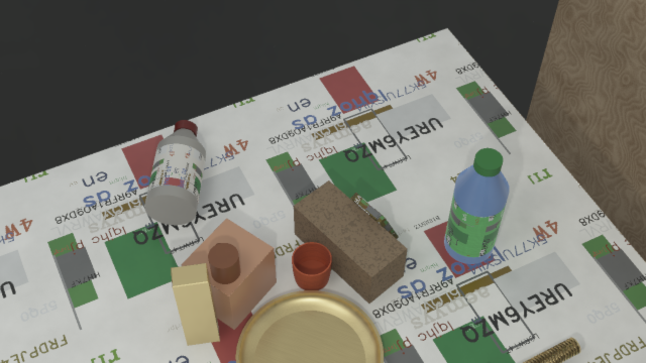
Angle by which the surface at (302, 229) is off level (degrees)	90 degrees
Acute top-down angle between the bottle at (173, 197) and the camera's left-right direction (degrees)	87 degrees
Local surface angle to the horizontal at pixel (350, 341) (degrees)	0 degrees
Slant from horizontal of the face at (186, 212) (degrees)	90 degrees
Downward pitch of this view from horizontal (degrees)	52 degrees
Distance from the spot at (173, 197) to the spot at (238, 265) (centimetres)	15 cm
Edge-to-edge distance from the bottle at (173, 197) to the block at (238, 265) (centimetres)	6 cm
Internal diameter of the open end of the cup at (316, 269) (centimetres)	4 cm
